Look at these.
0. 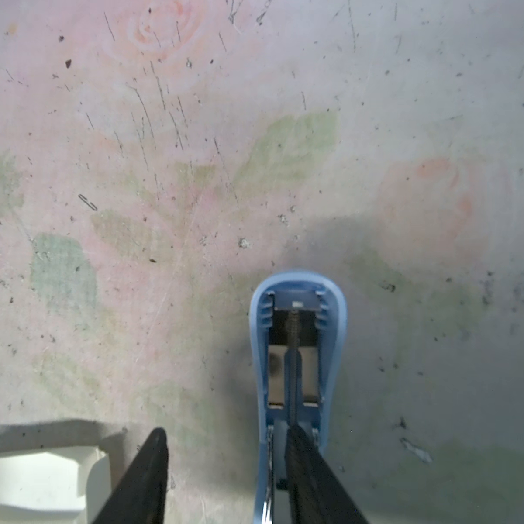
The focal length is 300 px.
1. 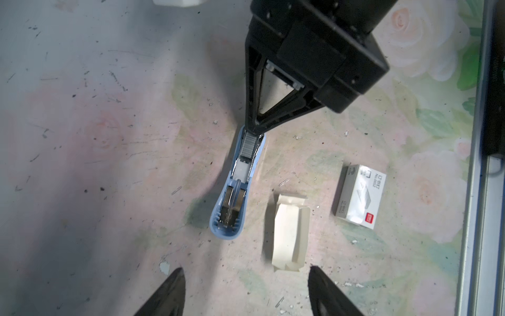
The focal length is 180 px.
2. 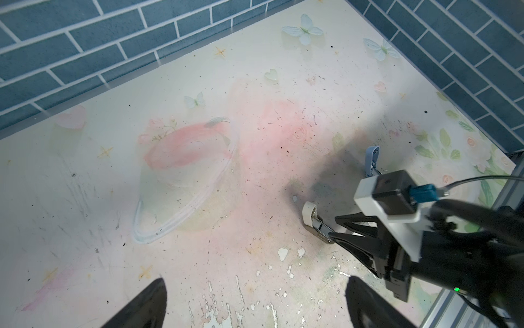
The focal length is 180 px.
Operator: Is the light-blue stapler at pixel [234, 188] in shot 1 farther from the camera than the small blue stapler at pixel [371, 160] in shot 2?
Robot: No.
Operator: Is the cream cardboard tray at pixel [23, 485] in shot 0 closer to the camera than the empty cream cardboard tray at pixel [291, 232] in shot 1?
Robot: Yes.
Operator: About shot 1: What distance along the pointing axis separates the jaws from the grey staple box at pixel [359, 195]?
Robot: Approx. 8.4cm.
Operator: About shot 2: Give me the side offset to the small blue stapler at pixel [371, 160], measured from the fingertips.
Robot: 23.7cm right.
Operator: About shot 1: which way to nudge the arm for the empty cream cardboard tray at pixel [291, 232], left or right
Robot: Right.
